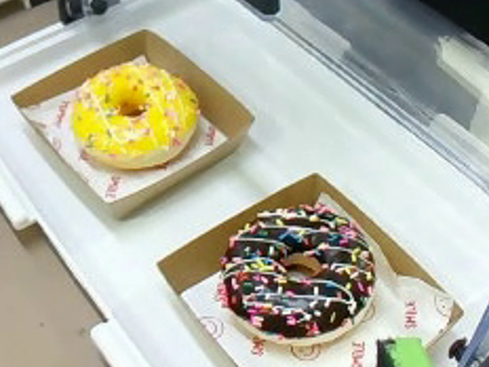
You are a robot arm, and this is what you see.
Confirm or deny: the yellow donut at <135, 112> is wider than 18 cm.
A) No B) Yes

A

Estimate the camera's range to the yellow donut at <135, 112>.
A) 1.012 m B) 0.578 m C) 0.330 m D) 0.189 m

B

